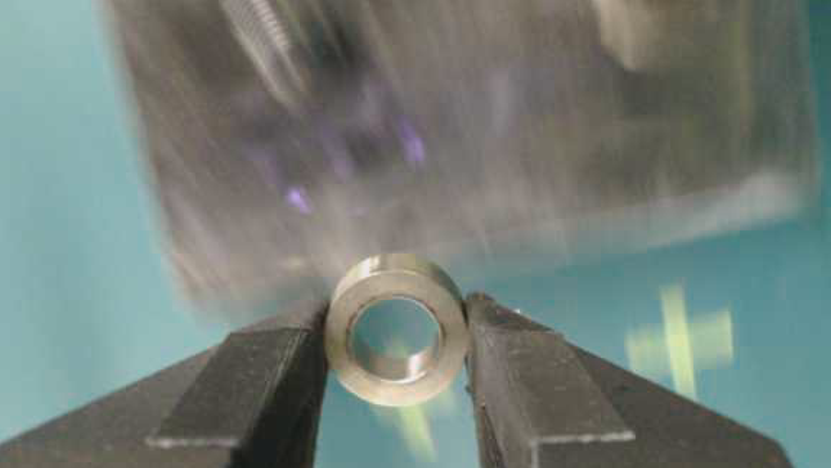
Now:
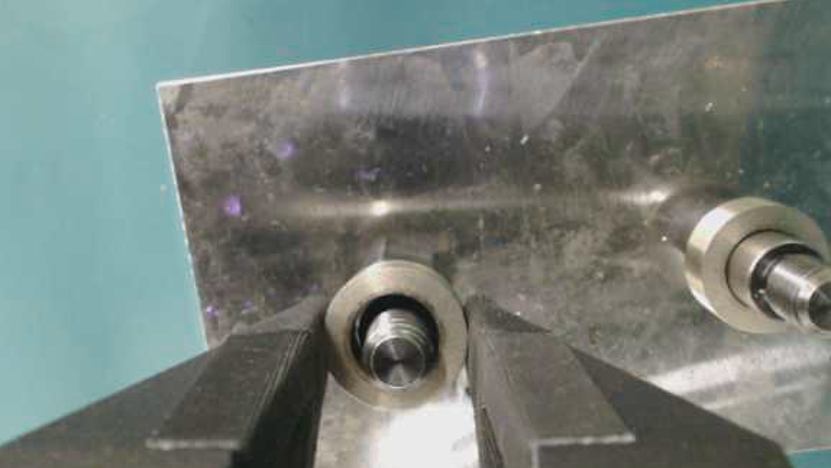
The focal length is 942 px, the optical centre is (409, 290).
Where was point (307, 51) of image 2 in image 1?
out of view
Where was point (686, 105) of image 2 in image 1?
out of view
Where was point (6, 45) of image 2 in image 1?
out of view
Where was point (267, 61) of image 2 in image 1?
out of view
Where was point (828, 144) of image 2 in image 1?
out of view
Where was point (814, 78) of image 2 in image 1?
out of view
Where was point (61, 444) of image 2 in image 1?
on the gripper
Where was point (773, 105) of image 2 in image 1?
out of view
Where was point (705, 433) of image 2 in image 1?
on the gripper
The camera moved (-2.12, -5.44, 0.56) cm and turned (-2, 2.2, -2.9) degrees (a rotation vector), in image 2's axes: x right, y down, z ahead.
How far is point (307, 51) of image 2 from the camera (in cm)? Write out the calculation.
In image 1: out of view, so can't triangulate
Depth by eye ≈ 21.7 cm
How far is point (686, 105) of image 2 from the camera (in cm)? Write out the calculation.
In image 1: out of view, so can't triangulate
Depth by eye ≈ 19.8 cm
